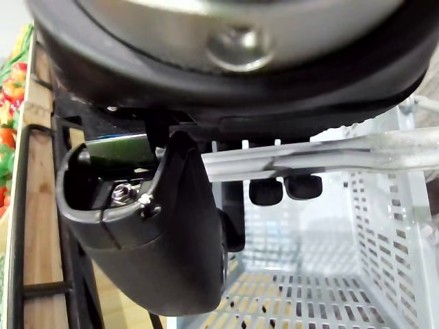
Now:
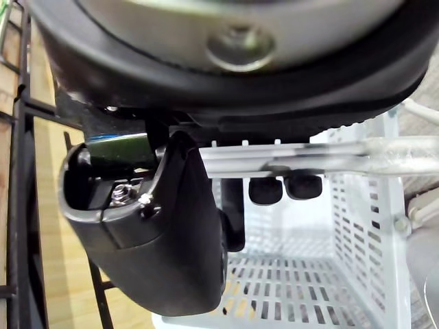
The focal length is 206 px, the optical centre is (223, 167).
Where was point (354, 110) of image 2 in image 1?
on the gripper
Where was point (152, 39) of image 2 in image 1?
on the gripper
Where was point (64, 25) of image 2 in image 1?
on the gripper
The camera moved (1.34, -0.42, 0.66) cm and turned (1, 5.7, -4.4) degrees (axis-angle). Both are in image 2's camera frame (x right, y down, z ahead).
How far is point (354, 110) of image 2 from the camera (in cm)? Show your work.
Same point in image 1: it moves with the camera, so can't triangulate
Depth by eye ~ 6.5 cm
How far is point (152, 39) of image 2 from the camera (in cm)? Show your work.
Same point in image 1: it moves with the camera, so can't triangulate
Depth by eye ~ 4.3 cm
